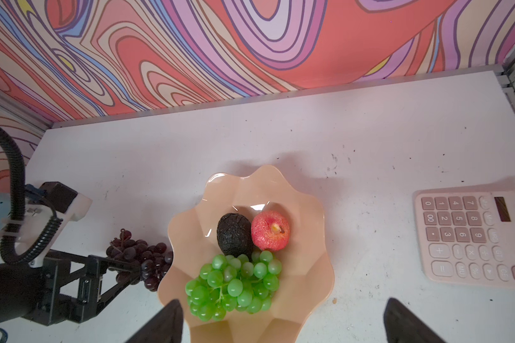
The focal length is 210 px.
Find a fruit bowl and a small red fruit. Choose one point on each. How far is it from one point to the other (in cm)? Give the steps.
Fruit bowl: at (247, 335), depth ~ 28.8 cm
Small red fruit: at (270, 230), depth ~ 32.0 cm
Gap in the image plane ~ 13.0 cm
Depth gap = 32.0 - 28.8 = 3.2 cm
Total distance = sqrt(gap in the image plane**2 + depth gap**2) = sqrt(13.0**2 + 3.2**2) = 13.4 cm
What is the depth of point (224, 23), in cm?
40.7
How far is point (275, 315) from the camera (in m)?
0.30
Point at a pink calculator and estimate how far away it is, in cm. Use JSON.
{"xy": [495, 237], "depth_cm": 29.4}
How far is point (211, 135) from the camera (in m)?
0.49
